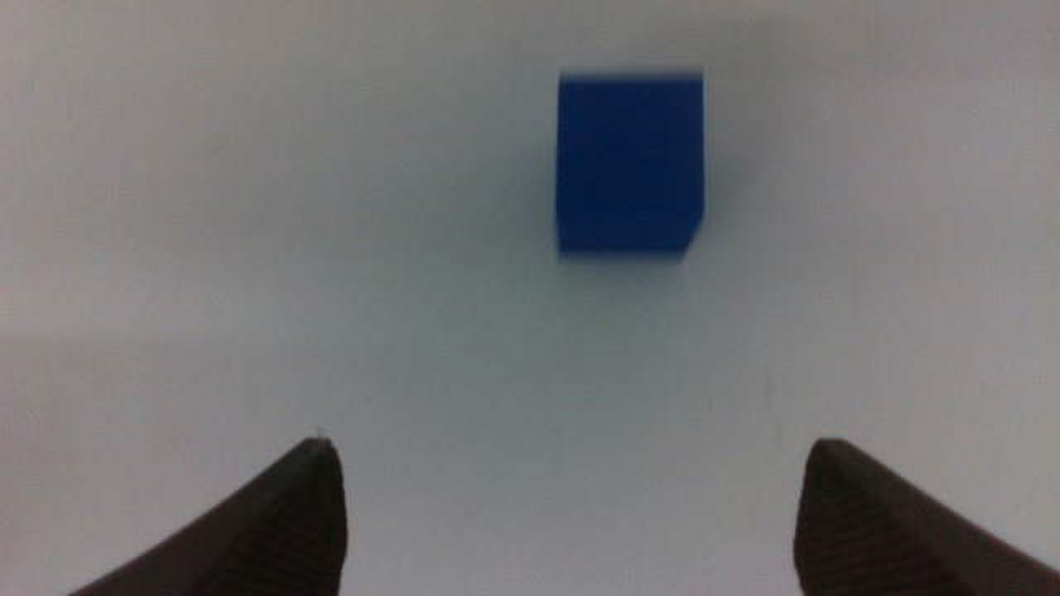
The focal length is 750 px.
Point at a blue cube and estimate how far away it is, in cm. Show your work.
Position in the image: (630, 159)
Endpoints: (557, 164), (704, 164)
Span in pixels = 704 - 557 = 147 px
True span ≈ 4.9 cm
Depth = focal length × true span / span in pixels = 750 × 4.9 / 147 = 25.0 cm
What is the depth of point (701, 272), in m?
0.296
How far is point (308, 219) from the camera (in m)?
0.311
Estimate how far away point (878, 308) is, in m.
0.288
